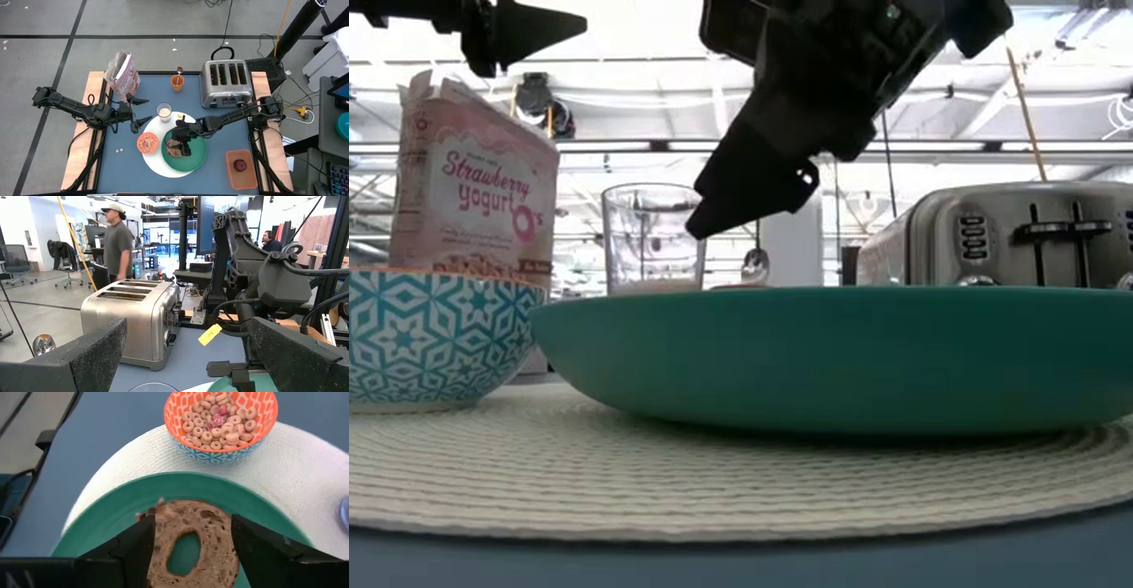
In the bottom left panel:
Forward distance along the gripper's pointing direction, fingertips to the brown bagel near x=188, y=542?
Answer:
51 mm
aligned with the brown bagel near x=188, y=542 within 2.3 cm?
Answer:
no
